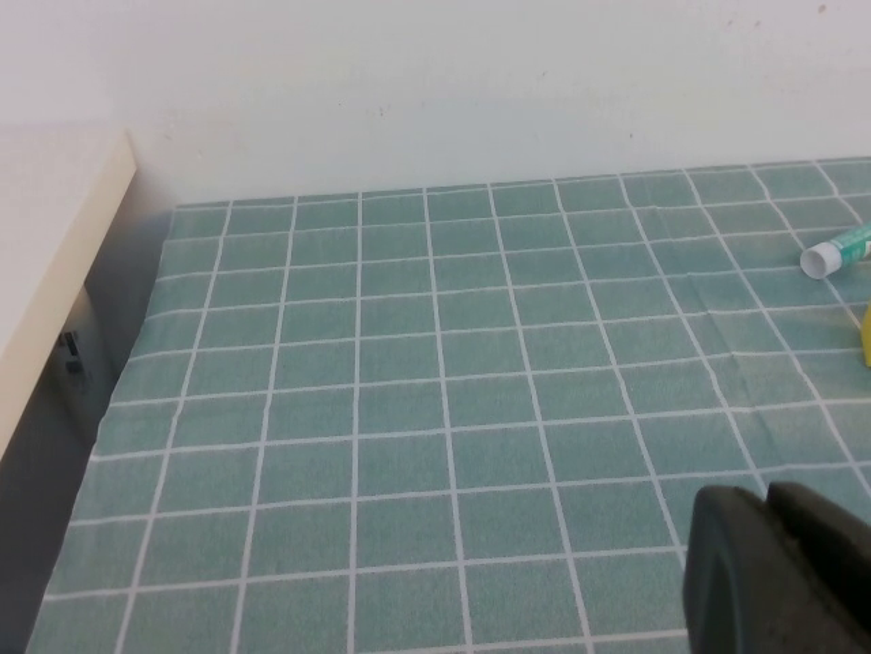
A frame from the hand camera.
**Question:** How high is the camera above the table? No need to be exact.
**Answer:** About 31 centimeters.

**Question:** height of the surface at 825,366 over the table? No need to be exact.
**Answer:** About 0 centimeters.

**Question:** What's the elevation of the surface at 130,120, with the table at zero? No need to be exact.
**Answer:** About 6 centimeters.

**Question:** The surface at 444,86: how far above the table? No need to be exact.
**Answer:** About 7 centimeters.

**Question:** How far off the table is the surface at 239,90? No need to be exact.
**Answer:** About 8 centimeters.

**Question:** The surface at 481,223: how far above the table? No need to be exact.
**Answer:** About 0 centimeters.

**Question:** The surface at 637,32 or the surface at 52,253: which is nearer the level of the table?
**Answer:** The surface at 52,253.

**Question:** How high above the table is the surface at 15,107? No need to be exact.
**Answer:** About 8 centimeters.

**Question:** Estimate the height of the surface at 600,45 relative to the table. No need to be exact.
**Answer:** About 10 centimeters.

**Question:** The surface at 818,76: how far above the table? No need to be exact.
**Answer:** About 6 centimeters.

